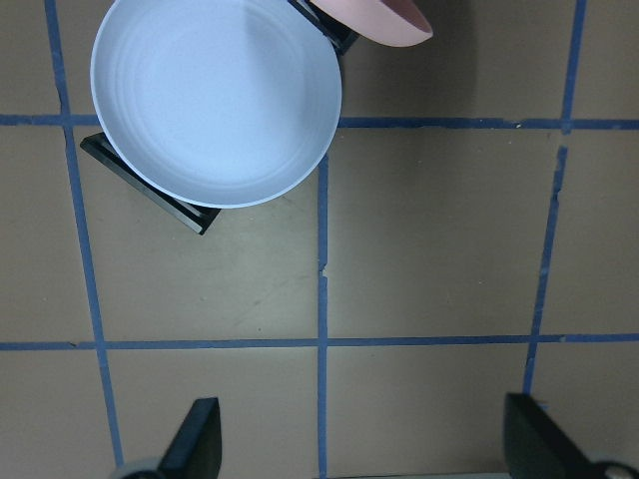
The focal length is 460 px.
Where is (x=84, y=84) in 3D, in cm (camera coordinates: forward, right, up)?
(42.8, -22.0, 14.6)

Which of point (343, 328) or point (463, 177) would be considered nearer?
point (463, 177)

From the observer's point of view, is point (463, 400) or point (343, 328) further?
point (463, 400)

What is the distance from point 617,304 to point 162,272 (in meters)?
0.504

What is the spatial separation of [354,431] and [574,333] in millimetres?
280

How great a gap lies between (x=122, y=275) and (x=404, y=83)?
1.134 feet

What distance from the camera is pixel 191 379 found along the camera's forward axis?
524mm

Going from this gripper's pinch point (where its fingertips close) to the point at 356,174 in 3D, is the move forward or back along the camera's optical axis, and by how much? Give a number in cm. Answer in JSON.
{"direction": "forward", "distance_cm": 30.5}

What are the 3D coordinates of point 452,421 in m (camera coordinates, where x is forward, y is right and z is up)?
(0.559, 0.158, -0.218)

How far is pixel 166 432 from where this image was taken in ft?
1.784

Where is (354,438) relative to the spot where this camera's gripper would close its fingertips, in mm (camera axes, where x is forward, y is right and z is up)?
(399, 27, -181)

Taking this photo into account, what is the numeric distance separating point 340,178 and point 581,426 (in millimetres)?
434

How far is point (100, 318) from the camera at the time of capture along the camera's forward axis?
0.497 metres

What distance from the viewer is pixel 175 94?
40.9 centimetres

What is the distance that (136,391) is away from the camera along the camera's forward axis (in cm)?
52.5

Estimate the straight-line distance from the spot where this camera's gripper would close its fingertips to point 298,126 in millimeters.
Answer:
307

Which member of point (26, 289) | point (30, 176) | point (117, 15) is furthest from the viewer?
point (26, 289)

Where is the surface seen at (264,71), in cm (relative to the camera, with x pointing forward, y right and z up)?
(41.6, -5.2, 15.3)

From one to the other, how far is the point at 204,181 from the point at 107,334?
22.0 cm

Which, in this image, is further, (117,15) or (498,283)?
(498,283)

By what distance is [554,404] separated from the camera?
55.9 centimetres

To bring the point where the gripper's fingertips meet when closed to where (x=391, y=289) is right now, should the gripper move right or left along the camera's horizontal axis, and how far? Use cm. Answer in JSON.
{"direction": "right", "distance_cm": 6.3}

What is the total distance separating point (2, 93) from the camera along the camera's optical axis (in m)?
0.426

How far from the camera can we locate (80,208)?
461 millimetres

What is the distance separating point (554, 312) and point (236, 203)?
1.234ft

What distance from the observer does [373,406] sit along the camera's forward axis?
547 mm

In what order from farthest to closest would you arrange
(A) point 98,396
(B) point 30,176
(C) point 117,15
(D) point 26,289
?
(A) point 98,396 → (D) point 26,289 → (B) point 30,176 → (C) point 117,15
